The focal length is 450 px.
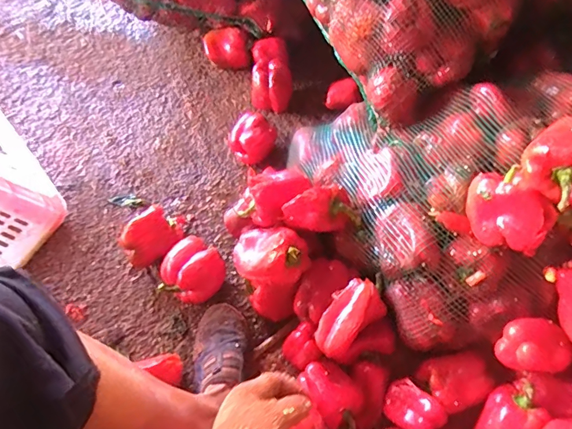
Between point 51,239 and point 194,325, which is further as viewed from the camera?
point 51,239

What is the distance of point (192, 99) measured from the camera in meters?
1.014

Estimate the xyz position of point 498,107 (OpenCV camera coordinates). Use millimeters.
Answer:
(334, -168, 691)

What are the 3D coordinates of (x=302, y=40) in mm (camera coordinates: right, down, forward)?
(37, -393, 1012)

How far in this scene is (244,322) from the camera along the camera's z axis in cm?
72.7

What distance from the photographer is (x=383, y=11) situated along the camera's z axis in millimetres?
683

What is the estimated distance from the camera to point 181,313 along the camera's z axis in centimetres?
77.5

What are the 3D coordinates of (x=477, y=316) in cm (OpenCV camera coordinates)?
(28.1, 15.0, 64.5)

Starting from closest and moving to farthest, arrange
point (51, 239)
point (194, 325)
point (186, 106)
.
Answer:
point (194, 325)
point (51, 239)
point (186, 106)

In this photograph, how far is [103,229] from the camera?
0.853 meters

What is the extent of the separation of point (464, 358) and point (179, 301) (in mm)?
475

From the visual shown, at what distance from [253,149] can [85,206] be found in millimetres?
338

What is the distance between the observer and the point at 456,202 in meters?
0.649

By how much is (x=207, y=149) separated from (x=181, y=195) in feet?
0.387

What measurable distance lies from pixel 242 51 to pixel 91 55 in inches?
14.28

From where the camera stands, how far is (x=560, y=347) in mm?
600

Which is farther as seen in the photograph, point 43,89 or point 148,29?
point 148,29

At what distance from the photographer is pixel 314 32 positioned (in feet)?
3.264

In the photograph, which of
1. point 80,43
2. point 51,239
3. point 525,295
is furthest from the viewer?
point 80,43

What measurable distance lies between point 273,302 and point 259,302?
0.074 feet

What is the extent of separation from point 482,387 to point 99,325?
610mm

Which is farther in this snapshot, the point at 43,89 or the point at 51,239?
the point at 43,89

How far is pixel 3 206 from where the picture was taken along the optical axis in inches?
33.98
